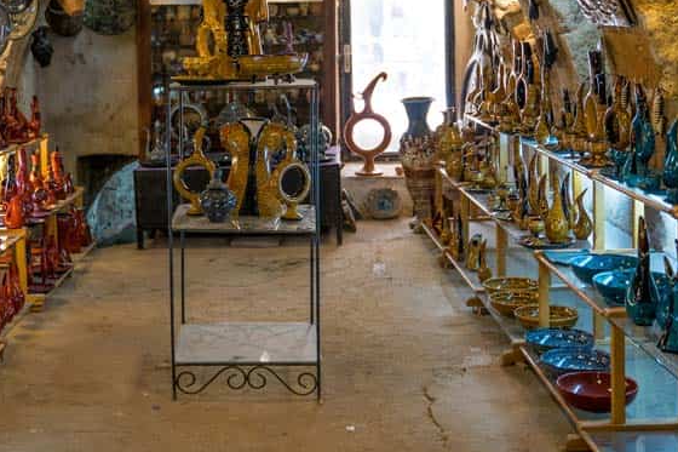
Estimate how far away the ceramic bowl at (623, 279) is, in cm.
426.6
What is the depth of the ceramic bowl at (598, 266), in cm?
472.7
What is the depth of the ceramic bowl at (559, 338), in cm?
518.8
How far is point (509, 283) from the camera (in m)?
6.184
